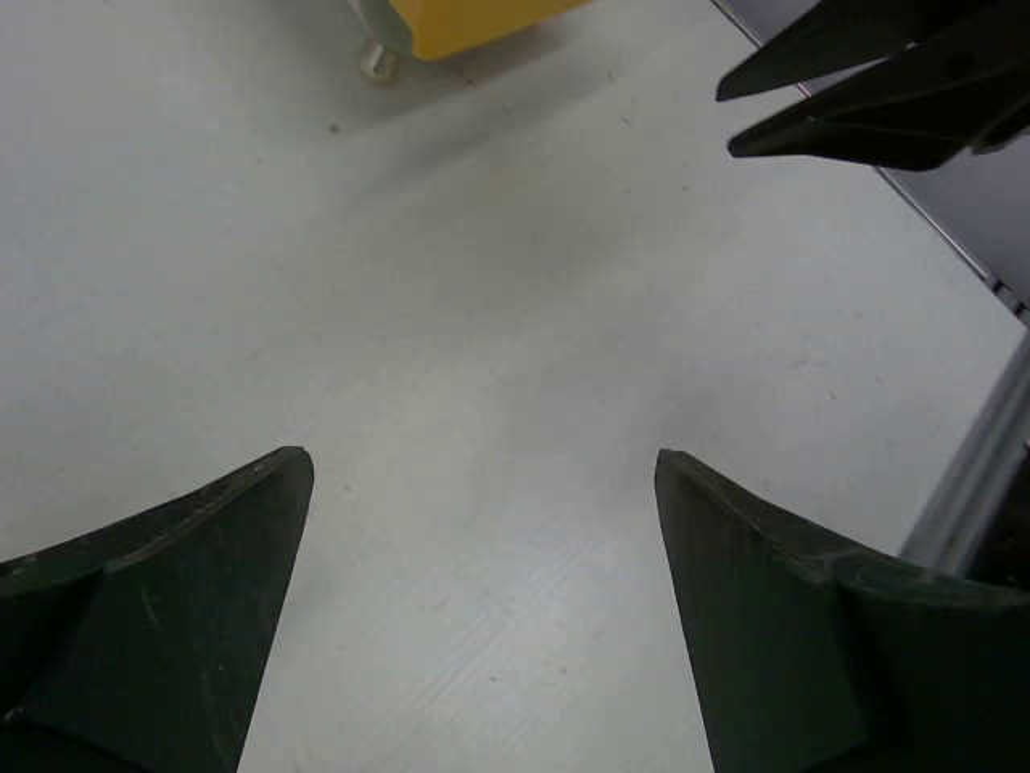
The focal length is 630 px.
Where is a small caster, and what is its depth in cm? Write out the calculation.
Location: (377, 63)
Endpoints: (359, 52), (395, 76)
Size in pixels = √((395 − 359)² + (76 − 52)²) = 43 px
Actual size ≈ 2.9 cm
Depth = focal length × actual size / size in pixels = 630 × 2.9 / 43 = 42.5 cm
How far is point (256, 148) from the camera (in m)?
0.40
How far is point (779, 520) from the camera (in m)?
0.10
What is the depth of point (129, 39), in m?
0.39
